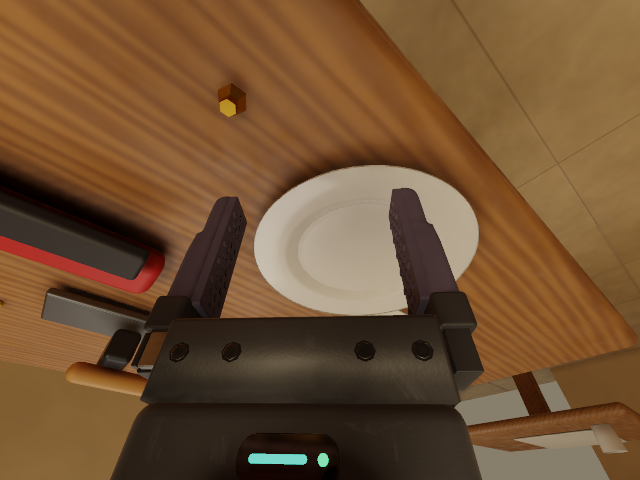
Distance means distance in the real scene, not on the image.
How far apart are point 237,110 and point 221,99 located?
0.51 inches

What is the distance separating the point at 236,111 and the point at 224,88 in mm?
17

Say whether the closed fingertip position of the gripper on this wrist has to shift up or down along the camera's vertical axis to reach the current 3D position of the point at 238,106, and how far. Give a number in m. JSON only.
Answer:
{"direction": "up", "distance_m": 0.079}

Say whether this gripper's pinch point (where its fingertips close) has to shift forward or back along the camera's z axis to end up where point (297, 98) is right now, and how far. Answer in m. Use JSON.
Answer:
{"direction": "forward", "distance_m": 0.071}

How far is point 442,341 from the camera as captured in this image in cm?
6.4

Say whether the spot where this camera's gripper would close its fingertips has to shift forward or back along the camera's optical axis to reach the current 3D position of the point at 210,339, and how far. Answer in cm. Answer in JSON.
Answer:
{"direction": "back", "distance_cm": 6.1}

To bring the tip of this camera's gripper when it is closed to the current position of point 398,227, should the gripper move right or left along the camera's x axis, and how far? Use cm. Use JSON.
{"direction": "right", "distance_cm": 3.4}

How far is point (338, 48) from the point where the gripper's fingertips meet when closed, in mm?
119

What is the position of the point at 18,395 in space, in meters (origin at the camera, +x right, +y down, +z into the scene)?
(-2.014, 1.039, 1.851)

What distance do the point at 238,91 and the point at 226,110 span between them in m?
0.017

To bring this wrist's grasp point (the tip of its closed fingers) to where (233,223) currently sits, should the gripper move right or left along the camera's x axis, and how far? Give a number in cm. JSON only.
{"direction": "left", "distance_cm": 3.5}

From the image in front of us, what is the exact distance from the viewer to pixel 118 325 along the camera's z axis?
41.6 centimetres

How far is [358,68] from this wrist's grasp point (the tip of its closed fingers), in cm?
11.9

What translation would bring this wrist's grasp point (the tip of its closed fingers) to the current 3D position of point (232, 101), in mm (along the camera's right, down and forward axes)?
(-57, -79, 59)

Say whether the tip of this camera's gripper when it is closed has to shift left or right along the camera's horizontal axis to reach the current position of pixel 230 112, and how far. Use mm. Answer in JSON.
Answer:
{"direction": "left", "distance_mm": 60}

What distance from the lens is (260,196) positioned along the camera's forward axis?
0.265 metres

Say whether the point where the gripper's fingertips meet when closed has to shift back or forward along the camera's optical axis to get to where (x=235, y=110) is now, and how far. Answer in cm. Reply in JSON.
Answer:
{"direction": "forward", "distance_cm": 6.2}

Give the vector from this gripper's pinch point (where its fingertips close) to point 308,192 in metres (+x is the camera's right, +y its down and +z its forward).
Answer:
(-0.008, -0.026, 0.116)

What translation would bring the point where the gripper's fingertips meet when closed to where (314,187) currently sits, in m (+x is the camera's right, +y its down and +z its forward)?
(-0.003, -0.030, 0.112)

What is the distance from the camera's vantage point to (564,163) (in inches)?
43.01
